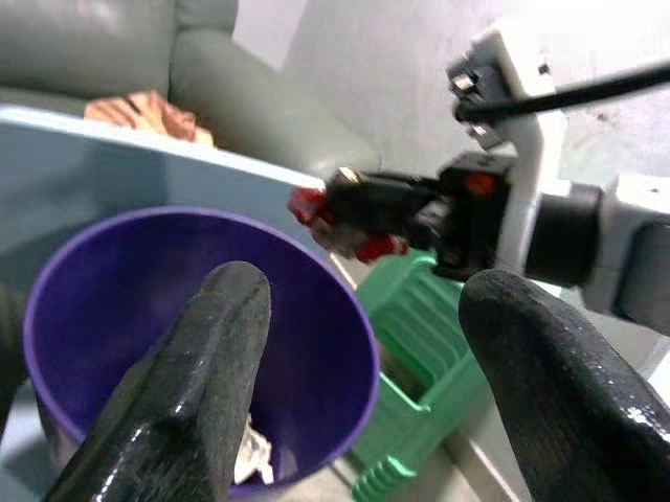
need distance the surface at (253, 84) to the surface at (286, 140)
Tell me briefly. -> Close to 166 mm.
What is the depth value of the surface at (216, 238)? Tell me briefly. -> Looks like 450 mm.
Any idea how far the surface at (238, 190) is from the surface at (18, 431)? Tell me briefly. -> Best guess: 365 mm.
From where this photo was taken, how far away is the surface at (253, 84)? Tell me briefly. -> Around 871 mm.
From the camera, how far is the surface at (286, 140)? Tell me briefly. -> 808 mm, roughly.
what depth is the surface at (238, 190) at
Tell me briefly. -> About 452 mm from the camera.
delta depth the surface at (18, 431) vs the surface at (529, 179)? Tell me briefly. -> Looks like 308 mm.
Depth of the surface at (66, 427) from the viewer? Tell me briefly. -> 254 mm.
